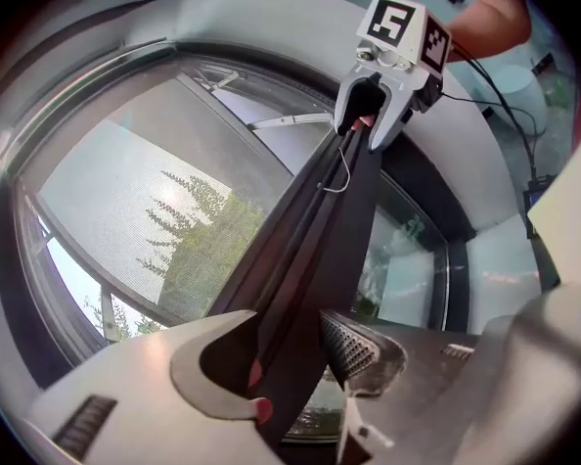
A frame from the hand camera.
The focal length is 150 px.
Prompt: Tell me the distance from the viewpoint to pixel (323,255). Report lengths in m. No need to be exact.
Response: Its depth is about 0.15 meters.

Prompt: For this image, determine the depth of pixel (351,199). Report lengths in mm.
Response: It's about 203 millimeters away.

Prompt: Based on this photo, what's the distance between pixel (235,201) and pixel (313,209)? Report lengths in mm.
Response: Around 398 millimeters, point to point.

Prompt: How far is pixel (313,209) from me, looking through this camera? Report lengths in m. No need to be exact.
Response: 0.16 meters.

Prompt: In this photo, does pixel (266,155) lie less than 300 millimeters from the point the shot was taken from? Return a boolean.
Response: false

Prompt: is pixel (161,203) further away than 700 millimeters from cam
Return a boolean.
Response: false

